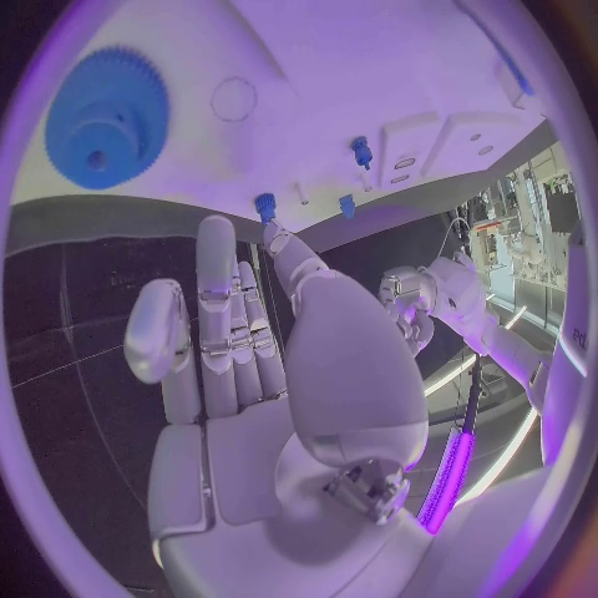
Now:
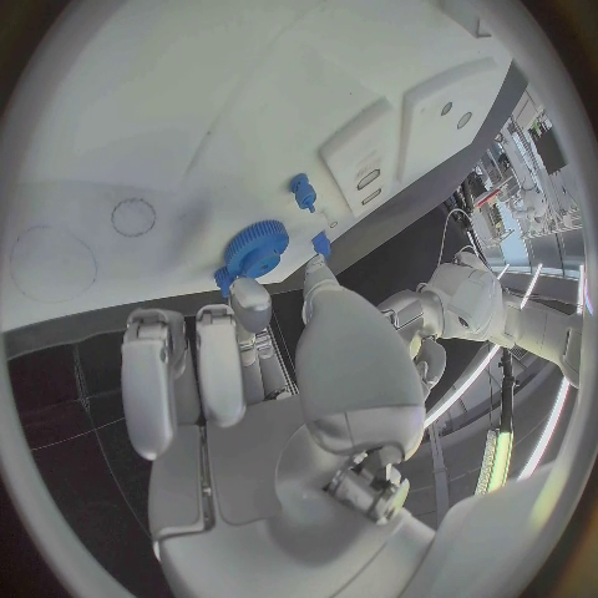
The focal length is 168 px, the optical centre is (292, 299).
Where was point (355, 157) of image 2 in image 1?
[404, 143]
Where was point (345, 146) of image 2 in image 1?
[402, 132]
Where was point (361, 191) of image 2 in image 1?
[396, 171]
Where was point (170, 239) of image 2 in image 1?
[248, 142]
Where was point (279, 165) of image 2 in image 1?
[355, 123]
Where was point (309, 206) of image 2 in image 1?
[365, 163]
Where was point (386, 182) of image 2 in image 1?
[414, 172]
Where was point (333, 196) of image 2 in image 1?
[373, 166]
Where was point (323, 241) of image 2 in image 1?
[349, 203]
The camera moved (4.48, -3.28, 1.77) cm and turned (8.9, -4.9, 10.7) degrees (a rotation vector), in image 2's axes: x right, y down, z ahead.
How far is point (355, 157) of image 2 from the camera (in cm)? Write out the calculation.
In image 1: (404, 143)
Lens distortion: too large to triangulate
Estimated depth ≈ 9.8 cm
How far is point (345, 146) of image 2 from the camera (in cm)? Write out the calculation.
In image 1: (402, 132)
Lens distortion: too large to triangulate
Estimated depth ≈ 8.7 cm
